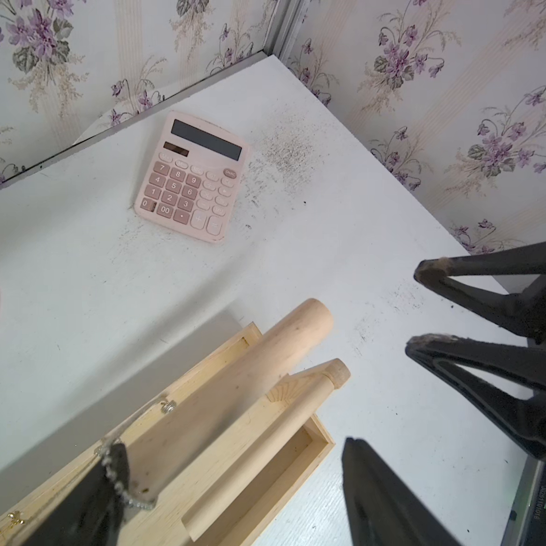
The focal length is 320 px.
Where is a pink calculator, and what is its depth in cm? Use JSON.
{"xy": [192, 182], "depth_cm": 41.5}
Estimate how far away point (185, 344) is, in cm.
36.3
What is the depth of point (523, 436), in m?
0.151
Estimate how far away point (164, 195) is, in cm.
40.2
